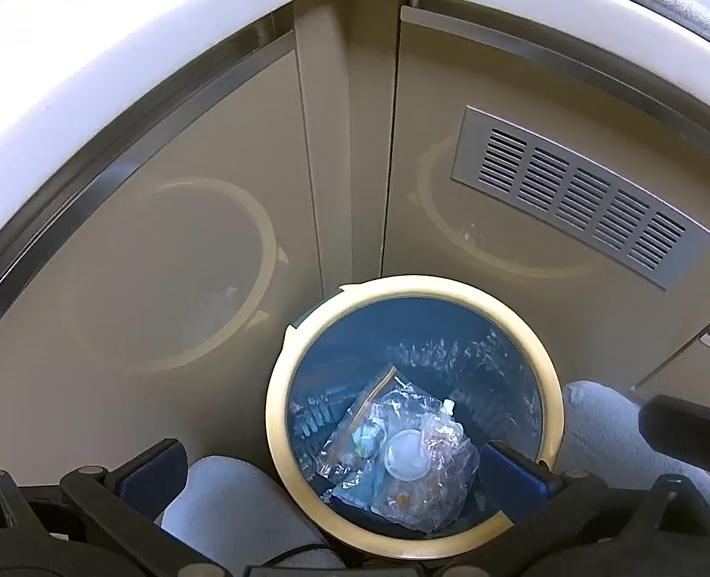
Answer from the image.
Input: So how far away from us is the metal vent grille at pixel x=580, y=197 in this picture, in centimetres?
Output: 33.8 centimetres.
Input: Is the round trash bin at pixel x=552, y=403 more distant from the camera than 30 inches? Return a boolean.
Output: False
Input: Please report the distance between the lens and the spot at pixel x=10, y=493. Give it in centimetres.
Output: 6.8 centimetres.
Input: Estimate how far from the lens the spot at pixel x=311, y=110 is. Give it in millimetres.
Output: 342 millimetres.
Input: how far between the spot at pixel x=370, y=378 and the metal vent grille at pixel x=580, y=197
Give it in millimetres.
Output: 367 millimetres.
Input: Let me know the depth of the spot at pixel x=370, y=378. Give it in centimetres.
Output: 59.9 centimetres.
